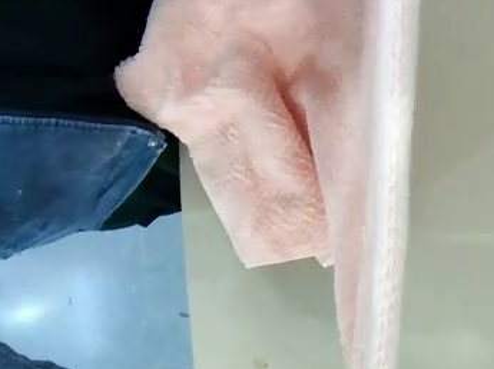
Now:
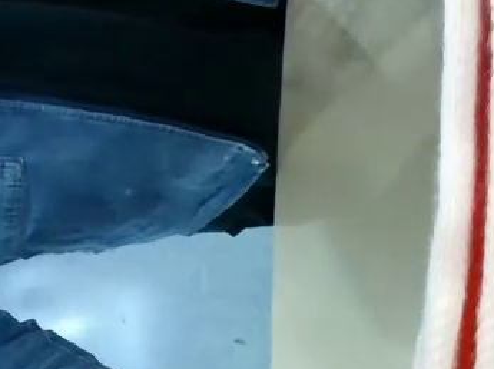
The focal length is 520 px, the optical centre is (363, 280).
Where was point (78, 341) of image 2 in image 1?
[29, 327]
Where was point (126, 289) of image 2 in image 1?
[71, 271]
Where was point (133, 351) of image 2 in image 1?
[84, 329]
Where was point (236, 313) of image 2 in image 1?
[180, 287]
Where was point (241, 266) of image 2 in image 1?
[181, 238]
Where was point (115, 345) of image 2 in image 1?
[65, 328]
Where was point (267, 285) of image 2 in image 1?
hidden
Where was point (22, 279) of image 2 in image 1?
out of view
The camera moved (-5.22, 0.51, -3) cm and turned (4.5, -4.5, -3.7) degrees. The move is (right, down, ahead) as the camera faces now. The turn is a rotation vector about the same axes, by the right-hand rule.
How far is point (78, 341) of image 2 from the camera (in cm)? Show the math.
Match in image 1: (29, 327)
Lens distortion: too large to triangulate
Depth by eye ≈ 224.6 cm
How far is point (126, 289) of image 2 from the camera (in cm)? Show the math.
Match in image 1: (71, 271)
Lens distortion: too large to triangulate
Depth by eye ≈ 202.1 cm
